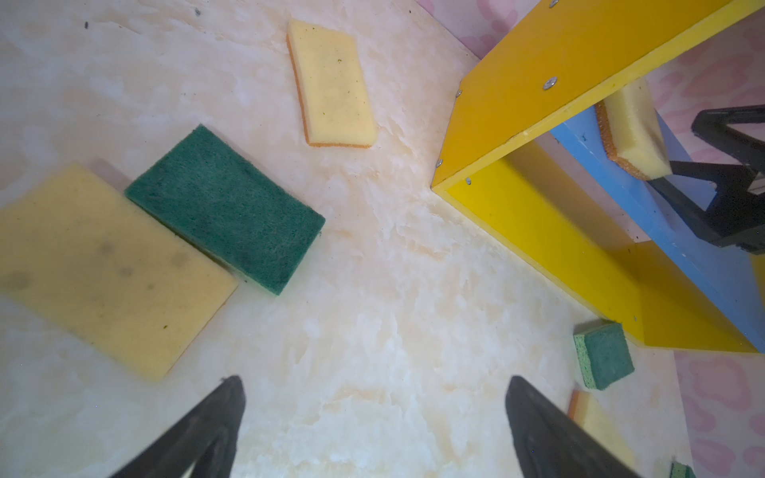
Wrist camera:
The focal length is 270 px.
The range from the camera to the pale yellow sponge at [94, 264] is 15.3 cm.
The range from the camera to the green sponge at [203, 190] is 18.9 cm.
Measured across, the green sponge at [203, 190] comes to 6.8 cm.
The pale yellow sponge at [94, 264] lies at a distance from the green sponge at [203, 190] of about 7.1 cm.
